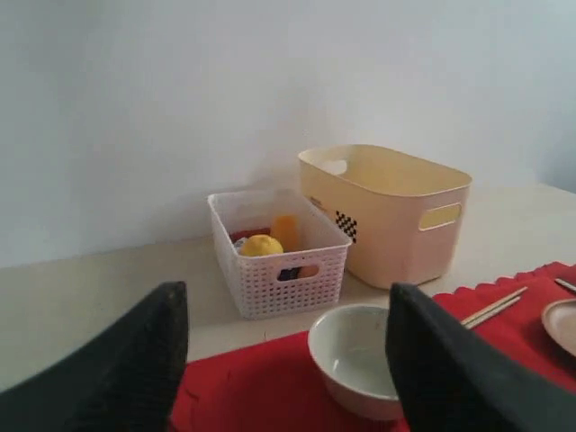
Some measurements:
Only counting the approach direction, the red cloth seen at (261, 387) is forward of the fingertip plane by 22.6 centimetres.
From the lens, the bowl seen at (346, 337) is about 45.3 centimetres away.
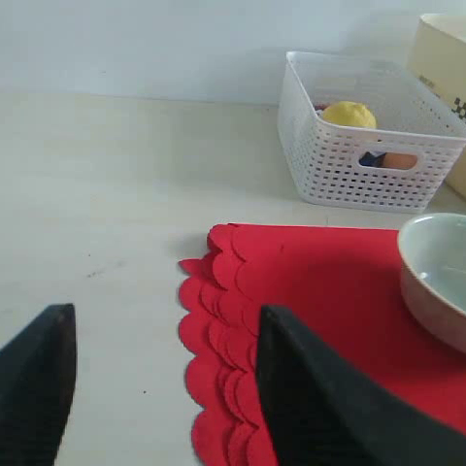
Only counting the approach direction, the red cloth seen at (335, 276) is forward of the fingertip plane by 24.7 centimetres.
From the lens, the bowl seen at (438, 243) is about 38.5 centimetres away.
